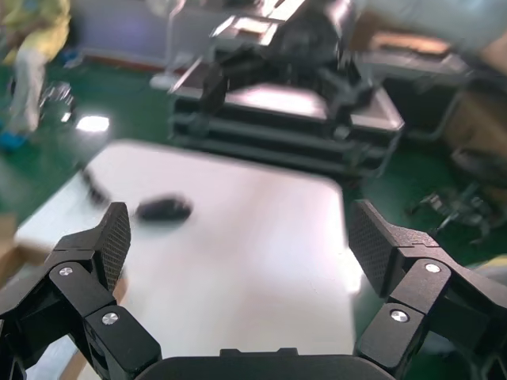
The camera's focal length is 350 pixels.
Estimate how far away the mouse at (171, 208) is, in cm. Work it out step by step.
Physical size ≈ 10.5 cm
Edges: (137, 208), (192, 208)
Size in the image = 192 - 137 = 55 px
Depth = focal length × physical size / size in the image = 350 × 10.5 / 55 = 66.8 cm
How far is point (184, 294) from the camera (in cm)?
52.4
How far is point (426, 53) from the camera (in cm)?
242.1
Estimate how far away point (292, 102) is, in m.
1.93
